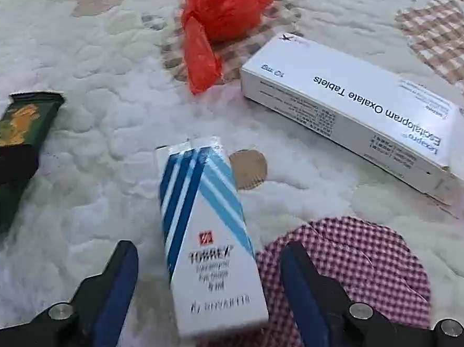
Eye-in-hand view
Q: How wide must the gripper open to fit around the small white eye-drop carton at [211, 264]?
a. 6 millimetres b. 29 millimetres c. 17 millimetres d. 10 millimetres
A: b. 29 millimetres
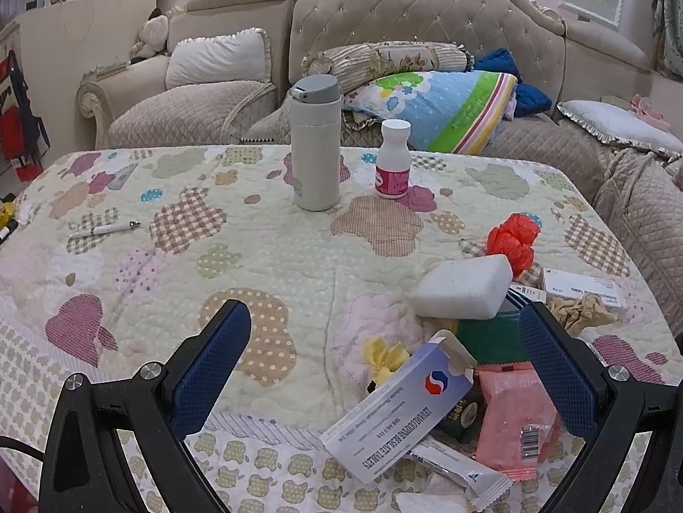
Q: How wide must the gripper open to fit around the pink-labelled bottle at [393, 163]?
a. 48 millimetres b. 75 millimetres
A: a. 48 millimetres
